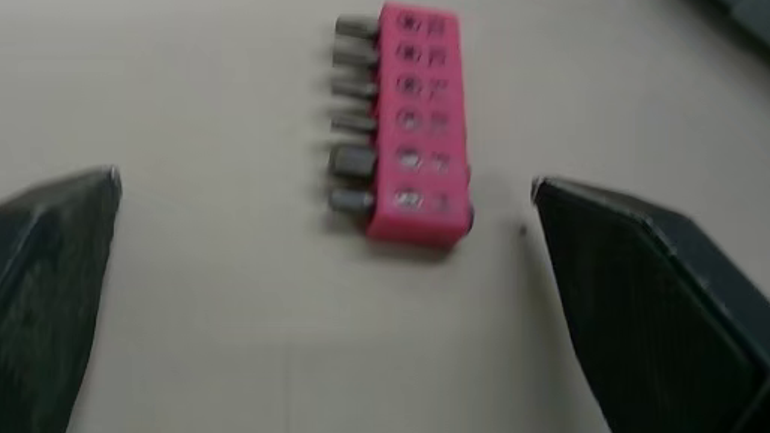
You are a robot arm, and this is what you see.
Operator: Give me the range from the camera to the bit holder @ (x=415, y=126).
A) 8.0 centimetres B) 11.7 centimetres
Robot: B) 11.7 centimetres
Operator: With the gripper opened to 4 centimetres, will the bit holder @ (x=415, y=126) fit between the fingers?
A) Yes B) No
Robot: A) Yes
